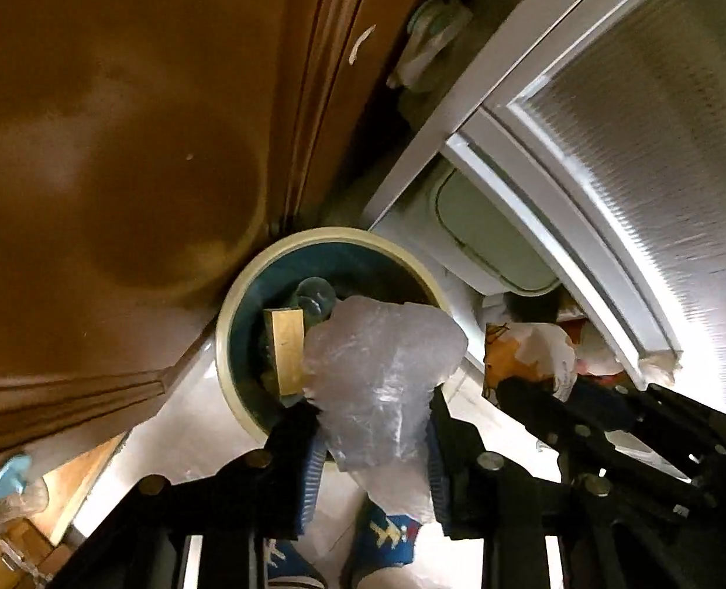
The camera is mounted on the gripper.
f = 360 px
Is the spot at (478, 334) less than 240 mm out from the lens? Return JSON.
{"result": false}
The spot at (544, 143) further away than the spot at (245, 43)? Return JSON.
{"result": true}
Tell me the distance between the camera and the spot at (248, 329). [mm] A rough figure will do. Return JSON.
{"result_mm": 414}
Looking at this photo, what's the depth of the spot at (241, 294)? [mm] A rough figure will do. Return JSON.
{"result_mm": 308}
